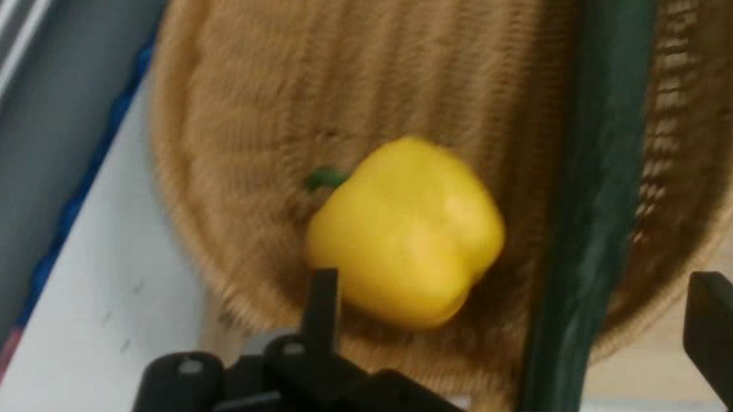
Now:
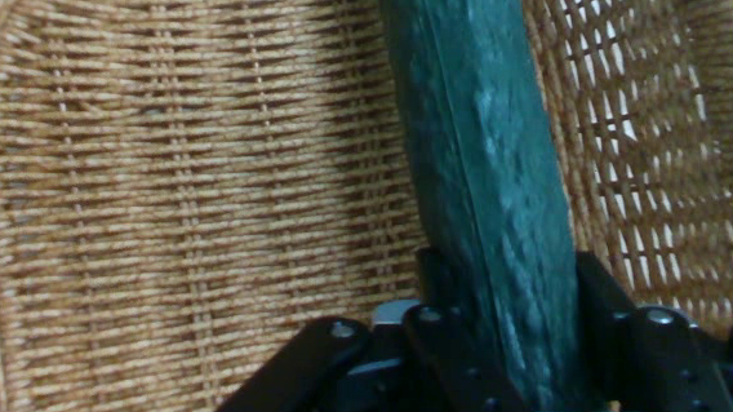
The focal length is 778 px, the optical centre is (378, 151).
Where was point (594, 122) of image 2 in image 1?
[673, 11]
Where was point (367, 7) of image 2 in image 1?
out of view
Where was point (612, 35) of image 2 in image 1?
out of view
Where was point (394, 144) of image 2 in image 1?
out of view
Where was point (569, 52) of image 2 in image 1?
out of view
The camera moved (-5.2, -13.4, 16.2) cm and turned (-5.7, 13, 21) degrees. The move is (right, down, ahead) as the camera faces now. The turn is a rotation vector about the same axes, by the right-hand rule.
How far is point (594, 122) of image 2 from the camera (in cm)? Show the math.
Same point in image 1: (673, 11)
Lens distortion: small
With the camera's turn undone = (673, 11) rotated by (5.7, -13, -21) degrees = (412, -124)
Shift in y = -124 - 122 = -246 px
Pixels from centre = -124 - 151 = -275 px
Depth = (focal length * move down - pixels from centre * move ahead) / shift = (778 * (-13.4) - (-275) * 16.2) / (-246) = (-10425.2 - (-4455)) / (-246) = -5970.2 / (-246) = 24.3 cm
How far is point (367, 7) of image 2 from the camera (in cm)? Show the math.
Same point in image 1: out of view, so can't triangulate
Depth: about 26.5 cm
